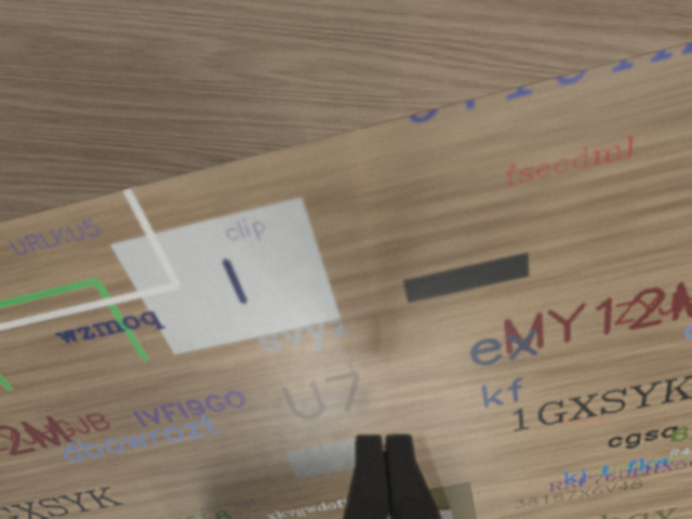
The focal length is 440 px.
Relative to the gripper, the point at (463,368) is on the right.
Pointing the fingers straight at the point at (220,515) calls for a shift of 5 cm to the left and 6 cm down.
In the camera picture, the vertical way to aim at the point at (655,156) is up.
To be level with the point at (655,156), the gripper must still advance 2 cm.
